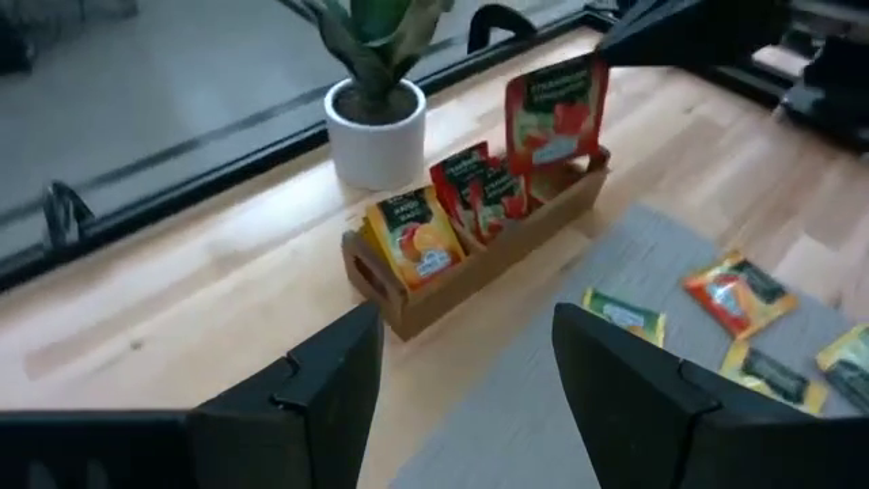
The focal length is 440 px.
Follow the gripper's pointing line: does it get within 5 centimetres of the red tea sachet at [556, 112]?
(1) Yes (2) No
2

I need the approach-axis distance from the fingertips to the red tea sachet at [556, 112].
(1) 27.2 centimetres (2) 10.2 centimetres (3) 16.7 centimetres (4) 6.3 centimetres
3

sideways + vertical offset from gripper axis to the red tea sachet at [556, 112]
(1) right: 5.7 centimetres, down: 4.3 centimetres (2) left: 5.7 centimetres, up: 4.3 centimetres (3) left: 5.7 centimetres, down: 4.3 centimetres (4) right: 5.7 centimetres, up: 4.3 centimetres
4

